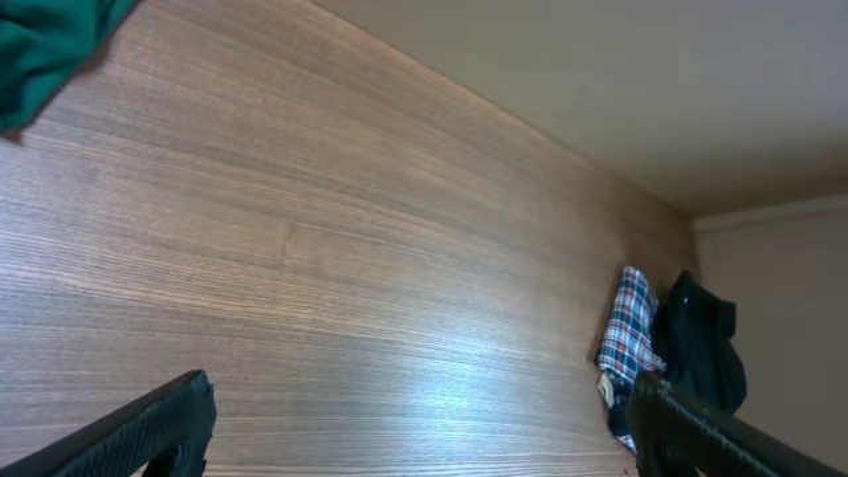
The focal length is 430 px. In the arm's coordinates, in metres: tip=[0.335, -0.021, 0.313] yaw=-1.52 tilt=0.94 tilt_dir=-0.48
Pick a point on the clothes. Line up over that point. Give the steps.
Clothes: pixel (48, 48)
Where the gripper would land: (195, 378)
Gap right in the image ≈ -0.143 m
Gap up in the image ≈ 0.240 m
Image right, in the arm's axes = (cos(yaw), sin(yaw)) = (cos(-1.52), sin(-1.52)) = (0.051, -0.999)
Image up, in the arm's axes = (-sin(yaw), cos(yaw)) = (0.999, 0.051)
Move = gap right · image right + gap up · image up = -0.143 · (0.051, -0.999) + 0.240 · (0.999, 0.051) = (0.232, 0.155) m
Target = tip + move = (0.335, -0.021) + (0.232, 0.155) = (0.567, 0.134) m
Length of the move = √(0.232² + 0.155²) = 0.279 m
Lined up already (within 0.02 m)? 0.279 ≥ 0.02, so no
